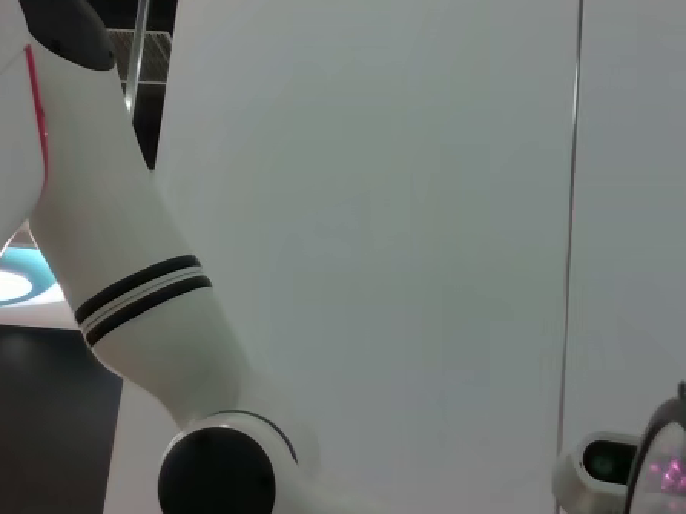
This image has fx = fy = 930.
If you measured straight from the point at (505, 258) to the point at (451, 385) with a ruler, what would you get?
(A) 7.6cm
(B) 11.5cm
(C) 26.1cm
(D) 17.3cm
B
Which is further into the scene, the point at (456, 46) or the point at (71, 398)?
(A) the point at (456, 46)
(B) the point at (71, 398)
B
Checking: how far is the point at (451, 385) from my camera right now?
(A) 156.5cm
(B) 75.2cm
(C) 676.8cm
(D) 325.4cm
B
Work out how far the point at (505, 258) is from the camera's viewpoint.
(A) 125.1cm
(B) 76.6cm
B
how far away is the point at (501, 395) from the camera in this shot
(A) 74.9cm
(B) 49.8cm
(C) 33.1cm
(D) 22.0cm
A
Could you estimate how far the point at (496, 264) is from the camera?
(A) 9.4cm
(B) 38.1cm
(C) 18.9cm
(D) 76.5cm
D
